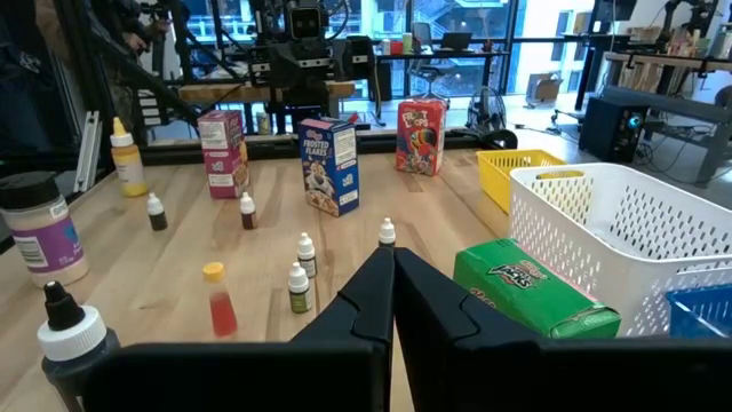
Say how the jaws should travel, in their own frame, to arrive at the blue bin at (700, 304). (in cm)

24.1 centimetres right, 11.3 centimetres down, 13.6 centimetres forward

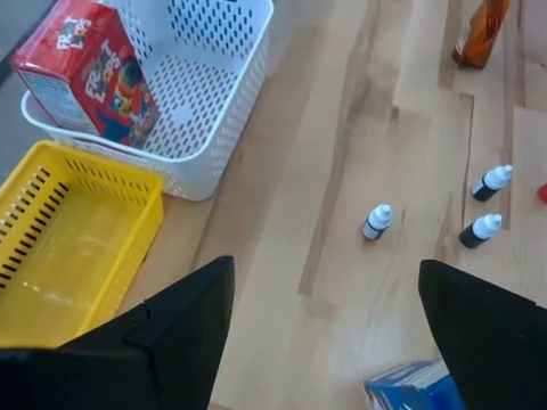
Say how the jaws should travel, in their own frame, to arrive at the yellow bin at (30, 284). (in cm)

22.6 centimetres left, 10.4 centimetres down, 16.1 centimetres forward

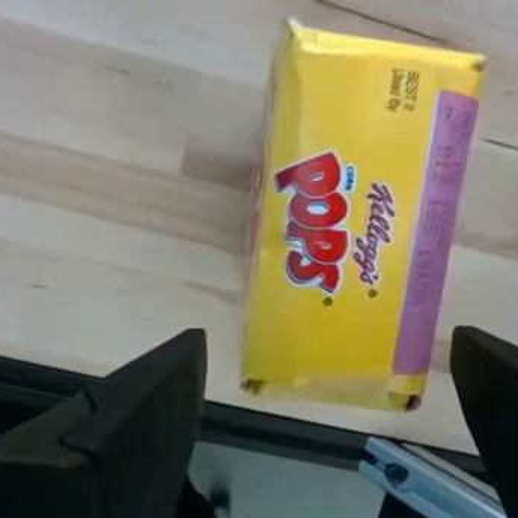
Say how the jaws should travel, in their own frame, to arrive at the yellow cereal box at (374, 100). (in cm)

0.4 centimetres right, 5.3 centimetres up, 0.0 centimetres back

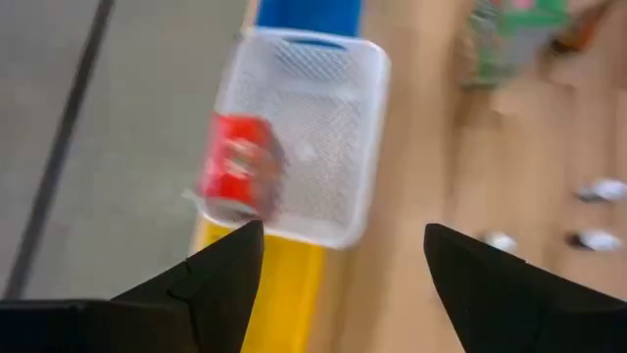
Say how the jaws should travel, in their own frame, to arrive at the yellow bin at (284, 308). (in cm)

4.5 centimetres left, 19.3 centimetres down, 17.9 centimetres forward

